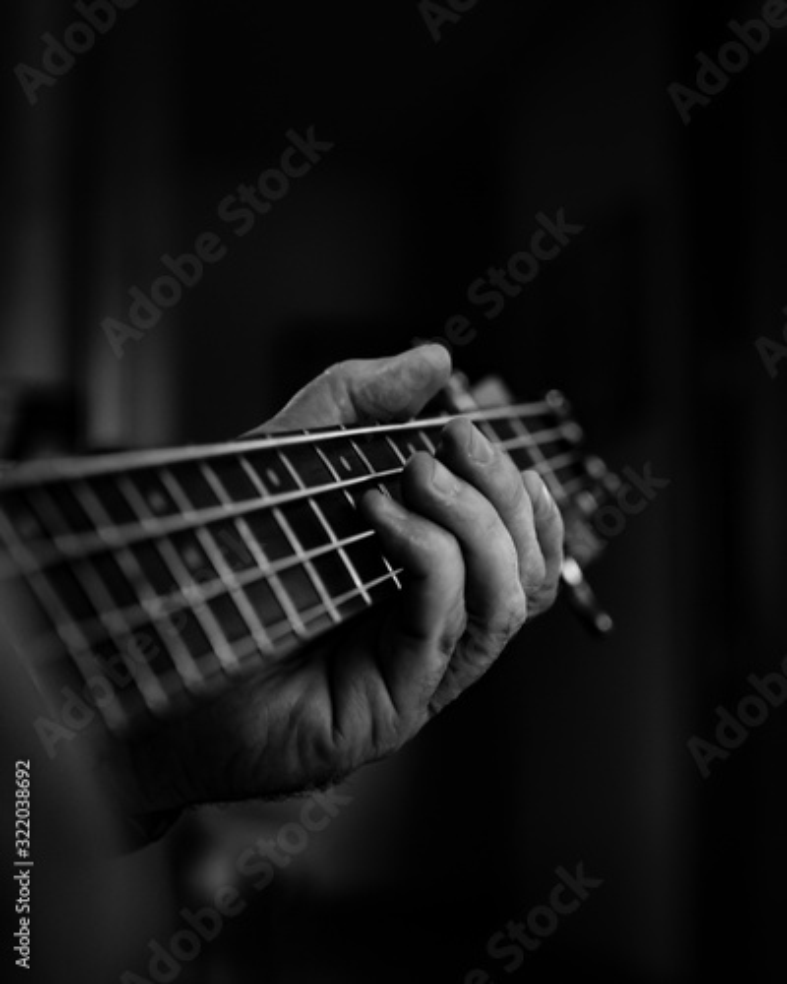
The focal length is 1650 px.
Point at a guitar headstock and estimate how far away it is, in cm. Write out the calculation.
Position in the image: (557, 469)
Edges: (496, 376), (612, 626)
Span in the image = √((612 - 496)² + (626 - 376)²) = 276 px
Physical span ≈ 11.0 cm
Depth = focal length · physical span / span in the image = 1650 · 11.0 / 276 = 65.8 cm
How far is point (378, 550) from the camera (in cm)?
46.7
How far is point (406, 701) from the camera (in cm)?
52.8
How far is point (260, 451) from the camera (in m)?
0.427
